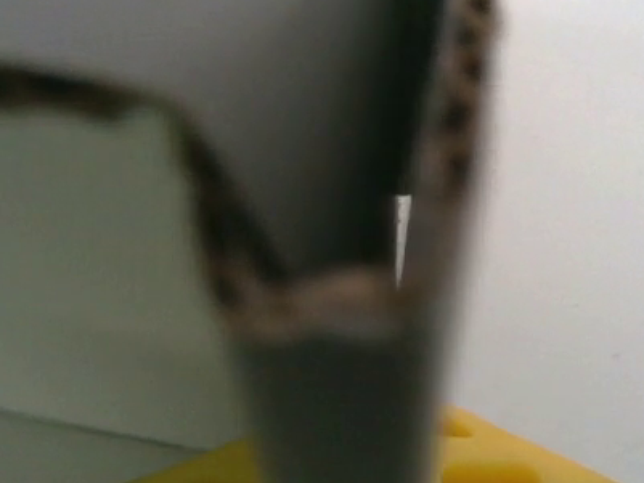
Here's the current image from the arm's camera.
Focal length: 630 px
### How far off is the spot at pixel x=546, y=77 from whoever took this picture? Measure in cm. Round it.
28

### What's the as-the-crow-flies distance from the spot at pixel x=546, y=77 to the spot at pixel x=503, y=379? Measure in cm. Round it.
14

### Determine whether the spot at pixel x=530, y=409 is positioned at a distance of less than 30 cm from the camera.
Yes

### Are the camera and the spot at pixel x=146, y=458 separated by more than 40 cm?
No

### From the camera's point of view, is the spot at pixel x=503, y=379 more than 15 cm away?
Yes

